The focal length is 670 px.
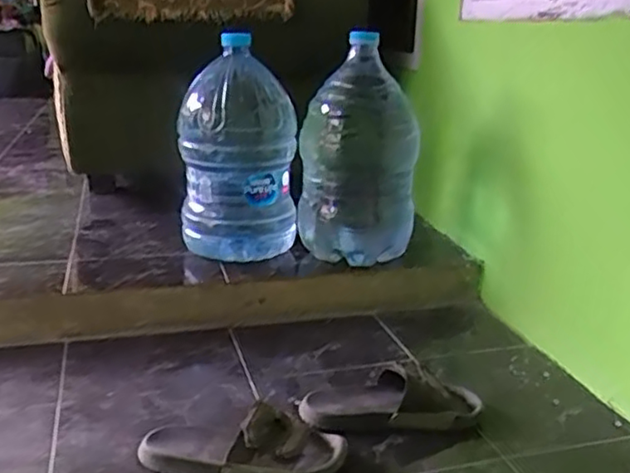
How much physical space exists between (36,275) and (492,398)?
0.823 meters

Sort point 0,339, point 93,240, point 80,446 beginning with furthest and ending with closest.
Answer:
point 93,240, point 0,339, point 80,446

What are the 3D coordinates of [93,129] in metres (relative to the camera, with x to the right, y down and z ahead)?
(-0.480, -0.231, 1.443)

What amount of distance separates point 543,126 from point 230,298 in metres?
0.631

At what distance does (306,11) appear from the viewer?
148.3 cm

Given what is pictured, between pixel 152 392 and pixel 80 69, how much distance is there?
768 millimetres

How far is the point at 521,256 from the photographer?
3.953 feet

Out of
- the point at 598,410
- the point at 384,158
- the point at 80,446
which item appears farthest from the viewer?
the point at 384,158

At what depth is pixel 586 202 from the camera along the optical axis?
3.502 feet

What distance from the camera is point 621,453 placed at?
92.5cm

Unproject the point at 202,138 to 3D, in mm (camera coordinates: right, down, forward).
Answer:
(-205, -178, 1217)

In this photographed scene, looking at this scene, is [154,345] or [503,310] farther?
[503,310]

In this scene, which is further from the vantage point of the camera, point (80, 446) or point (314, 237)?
point (314, 237)

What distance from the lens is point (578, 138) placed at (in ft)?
3.552

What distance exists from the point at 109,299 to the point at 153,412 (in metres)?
0.276

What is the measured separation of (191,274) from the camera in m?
1.315

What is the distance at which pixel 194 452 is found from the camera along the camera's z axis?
0.841 meters

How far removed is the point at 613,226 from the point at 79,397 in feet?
2.790

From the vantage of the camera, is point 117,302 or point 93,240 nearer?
point 117,302

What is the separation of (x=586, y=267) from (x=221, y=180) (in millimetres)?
653

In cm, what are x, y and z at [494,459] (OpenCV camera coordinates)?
(23.3, 28.9, 86.3)

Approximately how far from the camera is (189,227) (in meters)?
1.303

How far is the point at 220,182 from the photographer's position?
1.244 m
